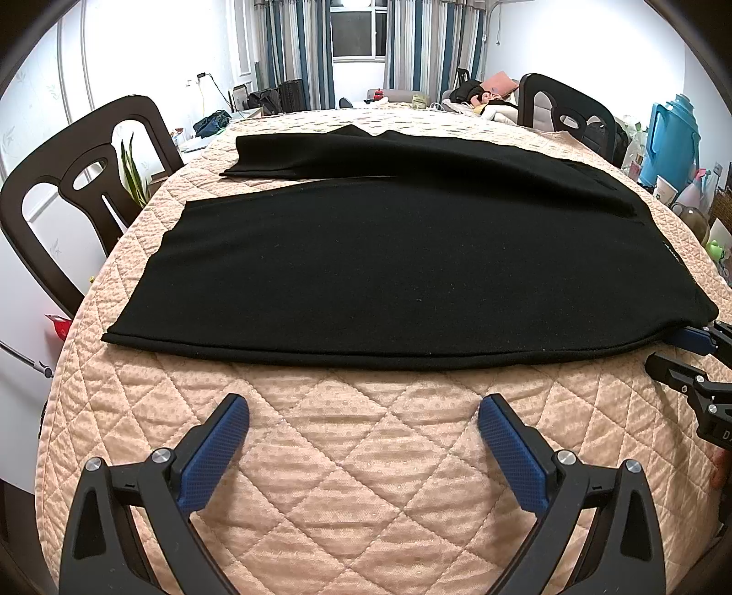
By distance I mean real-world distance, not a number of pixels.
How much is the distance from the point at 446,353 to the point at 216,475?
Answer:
11 centimetres
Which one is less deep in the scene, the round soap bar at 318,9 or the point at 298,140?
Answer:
round soap bar not visible
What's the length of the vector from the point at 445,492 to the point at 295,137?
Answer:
31 centimetres
